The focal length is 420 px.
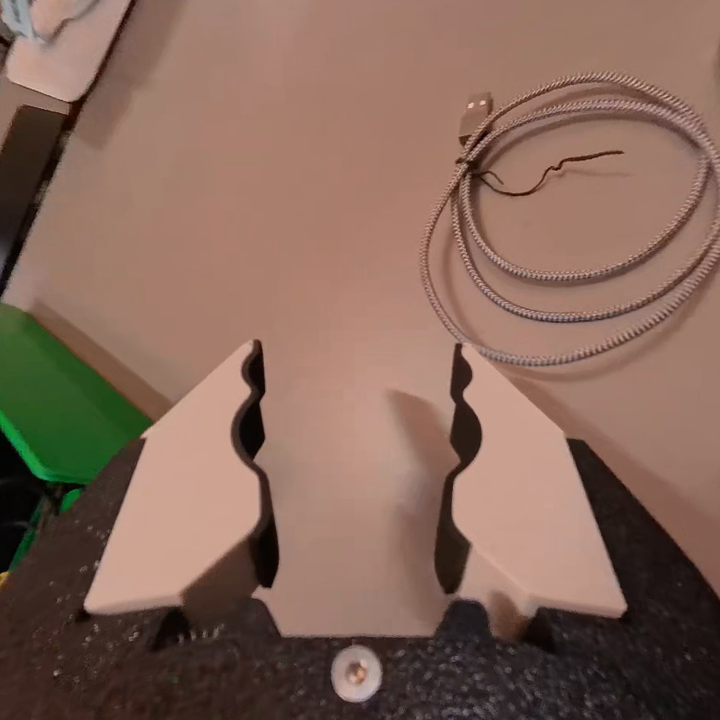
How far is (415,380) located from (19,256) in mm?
411

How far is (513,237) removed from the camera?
8.02 inches

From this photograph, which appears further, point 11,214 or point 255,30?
point 11,214

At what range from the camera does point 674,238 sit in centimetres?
17.6

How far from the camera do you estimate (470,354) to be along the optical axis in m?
0.125

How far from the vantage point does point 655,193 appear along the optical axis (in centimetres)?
18.2

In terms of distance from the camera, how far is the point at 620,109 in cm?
19.5

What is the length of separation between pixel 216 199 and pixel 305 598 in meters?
0.258

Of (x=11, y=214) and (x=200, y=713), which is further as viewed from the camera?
(x=11, y=214)

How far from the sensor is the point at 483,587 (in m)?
0.066

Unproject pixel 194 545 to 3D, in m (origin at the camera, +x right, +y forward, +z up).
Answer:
(-0.027, 0.067, -0.031)

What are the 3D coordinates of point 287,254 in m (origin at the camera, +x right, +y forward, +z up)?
(-0.044, 0.259, 0.062)

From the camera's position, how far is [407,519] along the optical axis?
19.5 centimetres

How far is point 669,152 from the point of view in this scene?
7.23 inches

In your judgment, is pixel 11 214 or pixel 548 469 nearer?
pixel 548 469

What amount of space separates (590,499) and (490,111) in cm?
21.3

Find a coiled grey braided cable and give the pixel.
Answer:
(583, 225)

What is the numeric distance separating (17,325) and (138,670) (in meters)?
0.349
